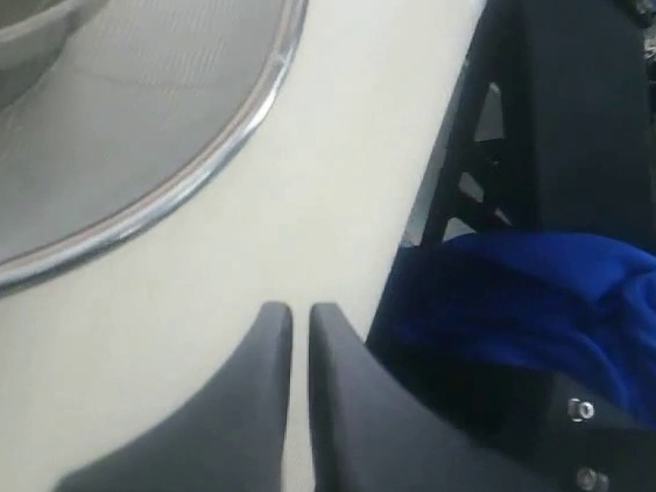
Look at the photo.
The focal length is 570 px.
Query: Work out how far the spot at (242, 247) is from the camera's viewpoint. Report lengths in m.
Result: 0.208
Query: Looking at this photo, what's the depth of the spot at (336, 468), in m?
Result: 0.075
Query: The spot at (578, 457) or the spot at (51, 82), which one's closer?
Result: spot at (51, 82)
Query: What's the z-distance of the spot at (51, 429) from the camera, in m?
Result: 0.169
